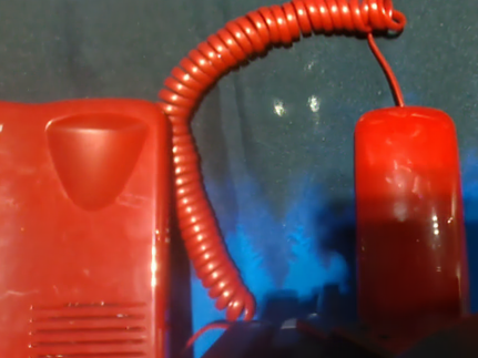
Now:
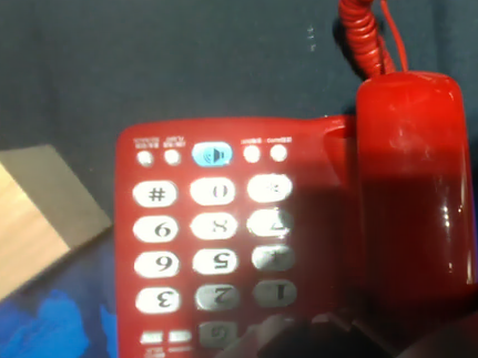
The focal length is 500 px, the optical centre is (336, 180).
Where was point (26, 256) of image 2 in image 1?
out of view
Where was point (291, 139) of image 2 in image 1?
[1, 127]
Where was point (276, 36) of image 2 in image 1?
[17, 0]
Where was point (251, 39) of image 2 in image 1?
out of view
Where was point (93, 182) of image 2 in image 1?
out of view
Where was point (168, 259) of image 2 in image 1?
out of view
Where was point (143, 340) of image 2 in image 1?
out of view
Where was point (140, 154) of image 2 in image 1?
out of view
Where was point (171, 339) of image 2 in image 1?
out of view
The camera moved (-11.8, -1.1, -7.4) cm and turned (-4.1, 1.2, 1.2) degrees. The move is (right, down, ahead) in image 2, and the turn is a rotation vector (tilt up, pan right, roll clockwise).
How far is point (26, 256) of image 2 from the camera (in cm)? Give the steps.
In image 1: out of view, so can't triangulate
Depth by eye ~ 24.5 cm
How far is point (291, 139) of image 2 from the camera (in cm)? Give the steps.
In image 1: (1, 127)
Lens distortion: small
With the camera's turn undone = (1, 127) rotated by (4.1, -1.2, -1.2) degrees = (-19, 97)
Parallax in x = -19 - 291 = -310 px
Pixels from centre = -19 - 336 = -355 px
Depth = (focal length * move right - pixels from centre * move ahead) / parallax = (500 * (-11.8) - (-355) * (-7.4)) / (-310) = (-5900 - 2627) / (-310) = -8527 / (-310) = 27.5 cm
